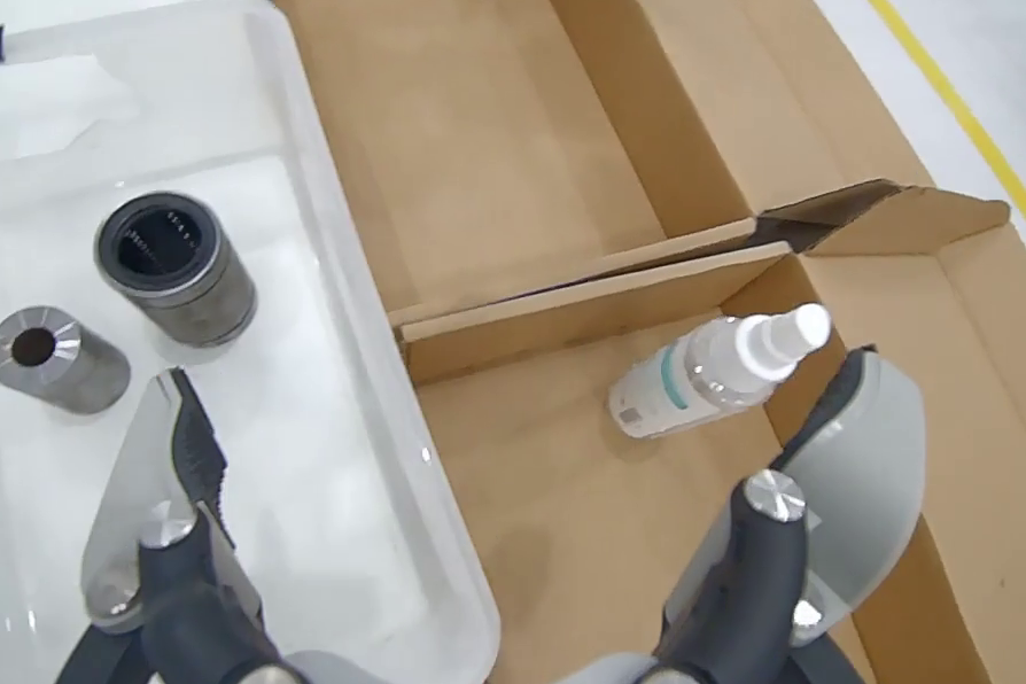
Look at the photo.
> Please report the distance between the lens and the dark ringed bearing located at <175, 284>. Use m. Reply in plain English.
That's 0.225 meters.
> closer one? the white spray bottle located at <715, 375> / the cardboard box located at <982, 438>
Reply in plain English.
The white spray bottle sits closer.
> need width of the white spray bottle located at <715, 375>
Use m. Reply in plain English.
Around 0.040 meters, I'd say.
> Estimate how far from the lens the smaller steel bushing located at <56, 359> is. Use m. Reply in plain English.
Maybe 0.226 meters.
